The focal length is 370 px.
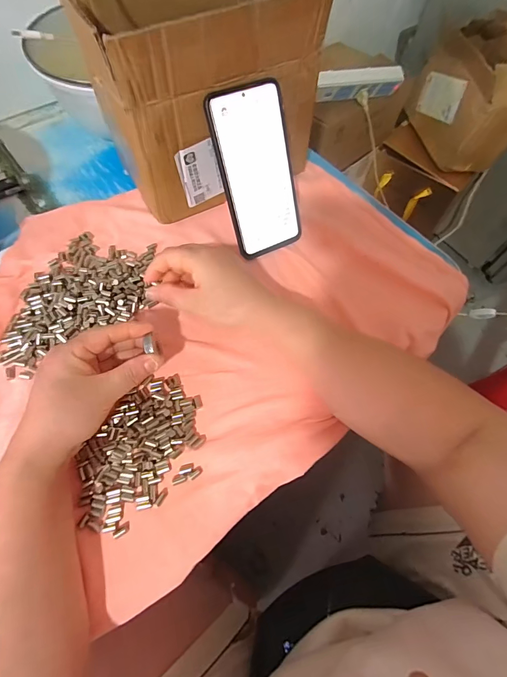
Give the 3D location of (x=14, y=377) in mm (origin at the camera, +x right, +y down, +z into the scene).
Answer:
(-224, 36, 349)

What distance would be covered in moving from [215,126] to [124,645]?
0.49 meters

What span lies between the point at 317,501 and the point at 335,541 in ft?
0.26

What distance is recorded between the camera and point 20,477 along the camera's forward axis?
0.25 m

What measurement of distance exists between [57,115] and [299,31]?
39.9 cm

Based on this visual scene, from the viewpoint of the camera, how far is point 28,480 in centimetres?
25.4

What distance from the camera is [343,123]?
642 mm

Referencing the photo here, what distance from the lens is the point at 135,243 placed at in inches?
16.54

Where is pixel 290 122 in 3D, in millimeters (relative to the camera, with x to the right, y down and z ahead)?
(42, -241, 400)

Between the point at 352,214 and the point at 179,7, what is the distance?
11.02 inches

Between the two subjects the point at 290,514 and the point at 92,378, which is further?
the point at 290,514

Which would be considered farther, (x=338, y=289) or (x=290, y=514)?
(x=290, y=514)

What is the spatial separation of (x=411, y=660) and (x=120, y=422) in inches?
10.44

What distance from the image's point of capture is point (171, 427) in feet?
1.07

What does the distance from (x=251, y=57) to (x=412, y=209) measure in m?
0.68

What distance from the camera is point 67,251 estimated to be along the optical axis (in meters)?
0.41

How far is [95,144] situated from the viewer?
1.646 feet

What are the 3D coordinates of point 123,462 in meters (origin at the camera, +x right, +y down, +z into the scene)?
(-0.109, 0.103, 0.313)

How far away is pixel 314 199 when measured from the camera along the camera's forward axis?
45.6 cm

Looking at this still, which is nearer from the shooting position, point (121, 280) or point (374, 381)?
point (374, 381)

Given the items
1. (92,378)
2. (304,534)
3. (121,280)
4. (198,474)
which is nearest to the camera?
(92,378)

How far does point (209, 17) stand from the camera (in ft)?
0.88

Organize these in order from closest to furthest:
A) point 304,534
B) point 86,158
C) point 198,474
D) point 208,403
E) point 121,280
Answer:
1. point 198,474
2. point 208,403
3. point 121,280
4. point 86,158
5. point 304,534
